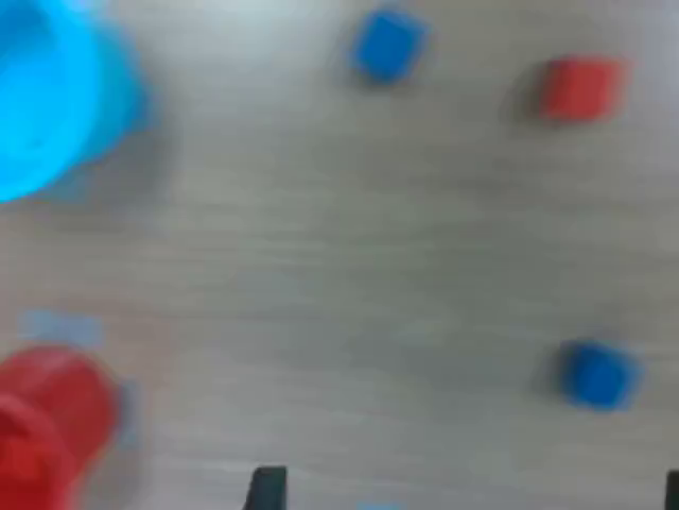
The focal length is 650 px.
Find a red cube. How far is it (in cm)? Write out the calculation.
Position in the image: (584, 84)
Edges: (546, 88), (621, 88)
Apparent span = 621 - 546 = 75 px
True span ~ 3.7 cm
Depth = focal length * true span / apparent span = 650 * 3.7 / 75 = 32.1 cm
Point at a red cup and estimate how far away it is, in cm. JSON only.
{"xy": [57, 397], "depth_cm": 32.3}
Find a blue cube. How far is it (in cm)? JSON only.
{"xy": [389, 45], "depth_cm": 29.6}
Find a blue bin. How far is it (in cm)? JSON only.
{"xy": [48, 124], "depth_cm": 33.7}
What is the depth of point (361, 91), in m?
0.328
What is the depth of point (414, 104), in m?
0.328
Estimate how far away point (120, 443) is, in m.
0.391
